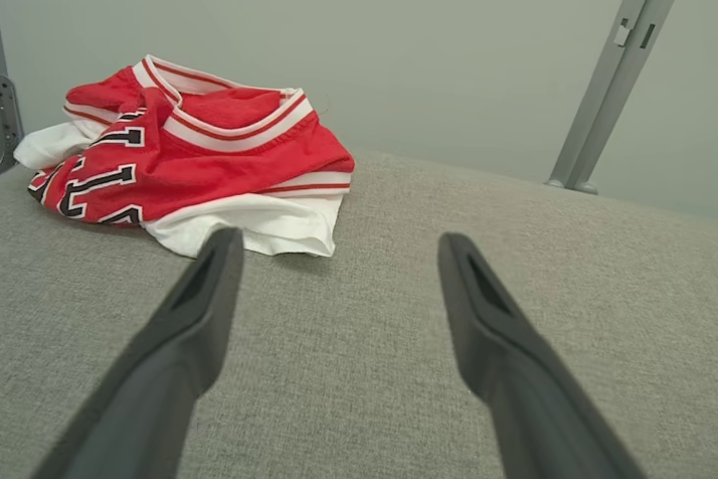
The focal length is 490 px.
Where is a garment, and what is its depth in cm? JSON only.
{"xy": [189, 153], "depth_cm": 31.3}
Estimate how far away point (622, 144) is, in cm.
71.8
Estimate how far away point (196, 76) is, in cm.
37.8
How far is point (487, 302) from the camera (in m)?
0.089
